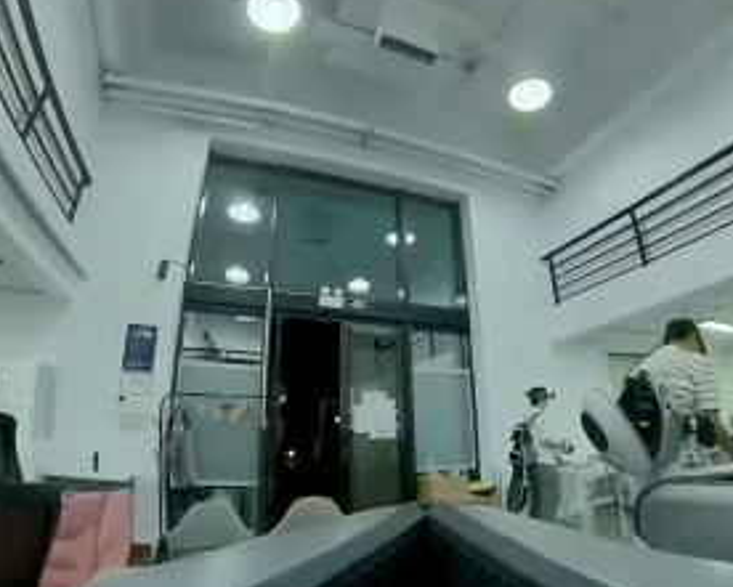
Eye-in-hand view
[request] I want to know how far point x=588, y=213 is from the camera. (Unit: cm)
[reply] 537.6 cm
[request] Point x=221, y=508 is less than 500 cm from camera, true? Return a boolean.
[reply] true
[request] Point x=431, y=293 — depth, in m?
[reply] 5.737 m
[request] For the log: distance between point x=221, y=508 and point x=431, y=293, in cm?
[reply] 421.6 cm
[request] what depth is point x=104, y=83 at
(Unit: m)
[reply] 4.173 m
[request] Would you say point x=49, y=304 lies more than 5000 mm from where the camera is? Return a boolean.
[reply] false
